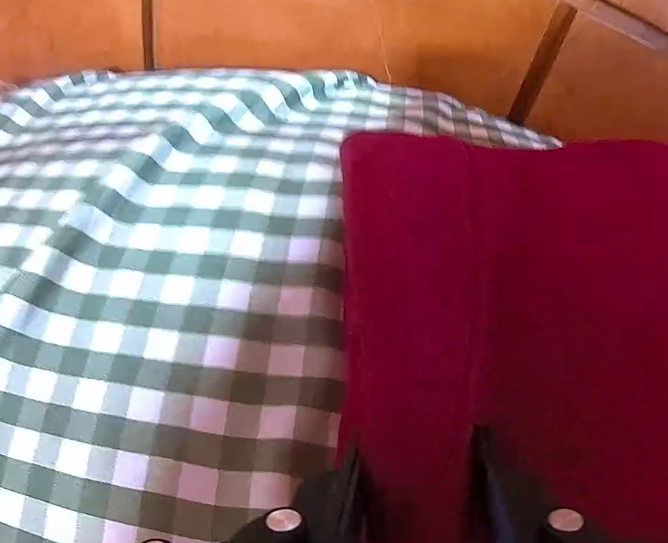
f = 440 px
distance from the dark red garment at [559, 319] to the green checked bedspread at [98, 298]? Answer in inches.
approx 8.0 inches
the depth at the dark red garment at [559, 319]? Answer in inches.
I'd estimate 4.8 inches.
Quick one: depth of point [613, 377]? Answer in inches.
It's about 4.3 inches away.
